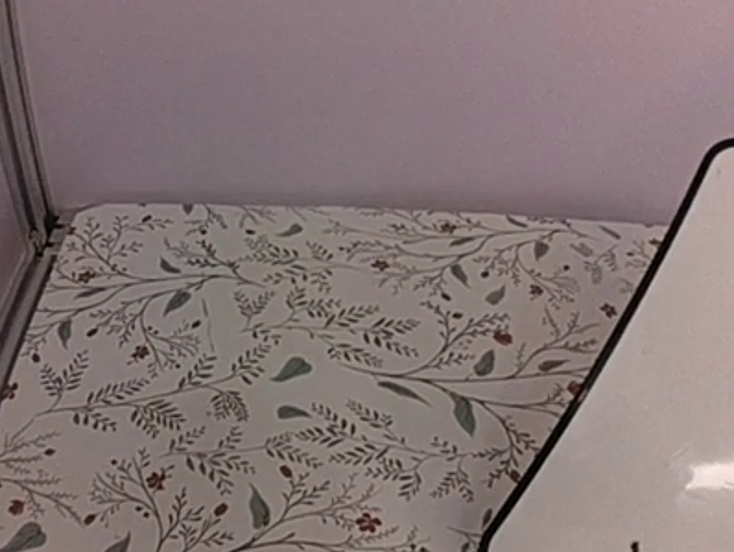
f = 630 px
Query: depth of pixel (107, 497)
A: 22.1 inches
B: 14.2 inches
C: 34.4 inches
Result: B: 14.2 inches
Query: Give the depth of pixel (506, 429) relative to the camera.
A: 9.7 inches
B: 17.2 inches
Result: B: 17.2 inches
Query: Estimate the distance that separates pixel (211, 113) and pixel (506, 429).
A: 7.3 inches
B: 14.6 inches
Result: B: 14.6 inches
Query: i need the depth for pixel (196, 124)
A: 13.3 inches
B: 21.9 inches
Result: B: 21.9 inches
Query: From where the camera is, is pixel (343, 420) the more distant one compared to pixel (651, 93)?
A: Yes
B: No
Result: B: No
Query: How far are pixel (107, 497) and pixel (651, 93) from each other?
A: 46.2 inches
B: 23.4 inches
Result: B: 23.4 inches
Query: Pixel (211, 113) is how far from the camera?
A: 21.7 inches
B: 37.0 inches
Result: A: 21.7 inches
